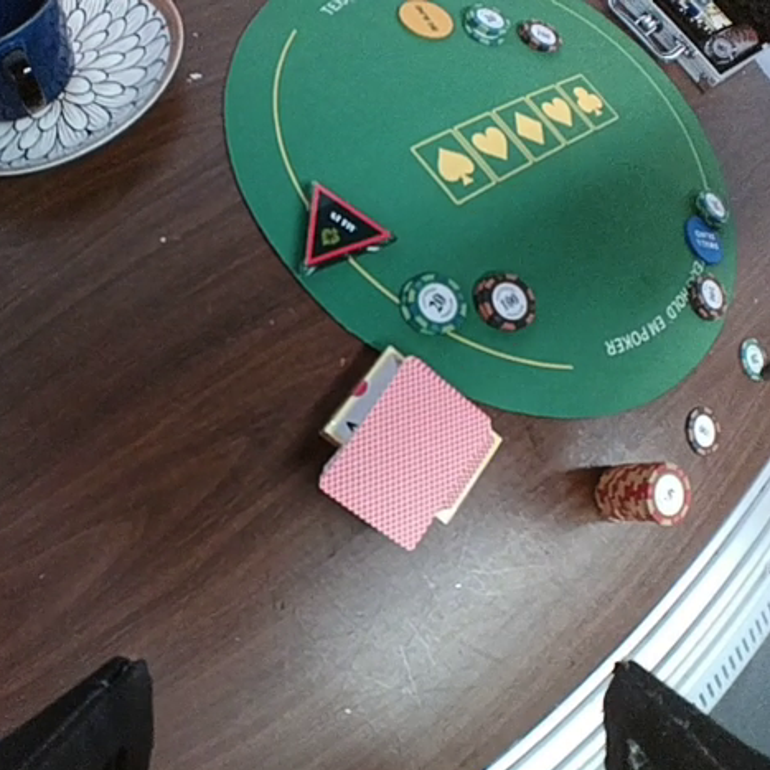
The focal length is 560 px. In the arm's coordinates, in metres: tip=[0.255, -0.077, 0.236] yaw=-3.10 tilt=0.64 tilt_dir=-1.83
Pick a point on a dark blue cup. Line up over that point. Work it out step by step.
Dark blue cup: pixel (0, 40)
Spot straight below the gripper: (289, 573)
Gap right in the picture: about -0.196 m
Gap up in the picture: about 0.288 m
Picture right, in the arm's axes = (cos(yaw), sin(yaw)) = (cos(-3.10), sin(-3.10)) = (-0.999, -0.042)
Picture up, in the arm's axes = (-sin(yaw), cos(yaw)) = (0.042, -0.999)
Move = gap right * picture right + gap up * picture up = -0.196 * (-0.999, -0.042) + 0.288 * (0.042, -0.999) = (0.208, -0.279) m
New position = tip + move = (0.255, -0.077) + (0.208, -0.279) = (0.463, -0.356) m
Length of the move = sqrt(0.208^2 + (-0.279)^2) = 0.348 m
Already lined up (within 0.02 m)? 0.348 >= 0.02, so no
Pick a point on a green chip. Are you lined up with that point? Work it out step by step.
Green chip: pixel (436, 300)
Spot straight below the gripper: (289, 573)
Gap right in the picture: about 0.089 m
Gap up in the picture: about 0.171 m
Picture right, in the arm's axes = (cos(yaw), sin(yaw)) = (cos(-3.10), sin(-3.10)) = (-0.999, -0.042)
Picture up, in the arm's axes = (-sin(yaw), cos(yaw)) = (0.042, -0.999)
Move = gap right * picture right + gap up * picture up = 0.089 * (-0.999, -0.042) + 0.171 * (0.042, -0.999) = (-0.082, -0.175) m
New position = tip + move = (0.255, -0.077) + (-0.082, -0.175) = (0.173, -0.252) m
Length of the move = sqrt((-0.082)^2 + (-0.175)^2) = 0.193 m
Lined up (within 0.02 m)? 0.193 >= 0.02, so no
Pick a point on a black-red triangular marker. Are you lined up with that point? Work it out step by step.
Black-red triangular marker: pixel (342, 225)
Spot straight below the gripper: (289, 573)
Gap right in the picture: about 0.025 m
Gap up in the picture: about 0.216 m
Picture right, in the arm's axes = (cos(yaw), sin(yaw)) = (cos(-3.10), sin(-3.10)) = (-0.999, -0.042)
Picture up, in the arm's axes = (-sin(yaw), cos(yaw)) = (0.042, -0.999)
Move = gap right * picture right + gap up * picture up = 0.025 * (-0.999, -0.042) + 0.216 * (0.042, -0.999) = (-0.016, -0.217) m
New position = tip + move = (0.255, -0.077) + (-0.016, -0.217) = (0.239, -0.294) m
Length of the move = sqrt((-0.016)^2 + (-0.217)^2) = 0.218 m
Lined up (within 0.02 m)? 0.218 >= 0.02, so no
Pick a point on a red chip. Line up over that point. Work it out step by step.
Red chip: pixel (503, 300)
Spot straight below the gripper: (289, 573)
Gap right in the picture: about 0.136 m
Gap up in the picture: about 0.175 m
Picture right, in the arm's axes = (cos(yaw), sin(yaw)) = (cos(-3.10), sin(-3.10)) = (-0.999, -0.042)
Picture up, in the arm's axes = (-sin(yaw), cos(yaw)) = (0.042, -0.999)
Move = gap right * picture right + gap up * picture up = 0.136 * (-0.999, -0.042) + 0.175 * (0.042, -0.999) = (-0.129, -0.181) m
New position = tip + move = (0.255, -0.077) + (-0.129, -0.181) = (0.126, -0.258) m
Length of the move = sqrt((-0.129)^2 + (-0.181)^2) = 0.222 m
Already lined up (within 0.02 m)? 0.222 >= 0.02, so no
